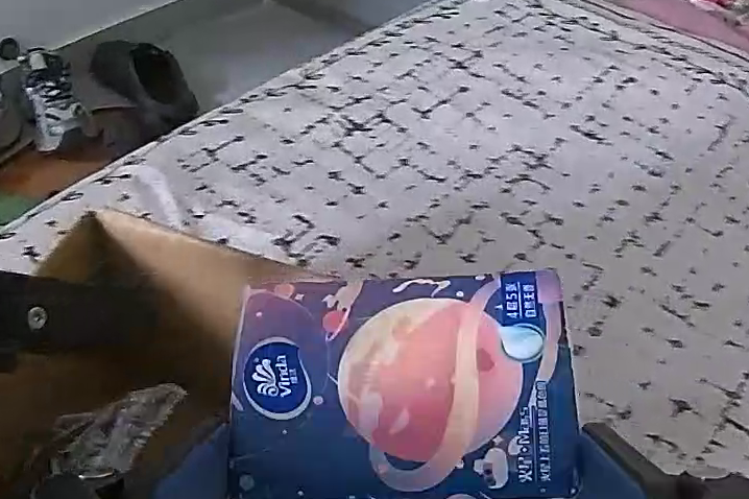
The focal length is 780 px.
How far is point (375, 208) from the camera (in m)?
0.443
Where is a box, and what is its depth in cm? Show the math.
Position in the image: (377, 395)
Edge pixels: (230, 401), (573, 389)
Span in the image = sqrt((573 - 230)**2 + (401 - 389)**2) = 343 px
Physical span ~ 6.4 cm
Distance = focal length * physical span / span in the image = 780 * 6.4 / 343 = 14.6 cm
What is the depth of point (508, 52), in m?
0.574
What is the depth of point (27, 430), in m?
0.268
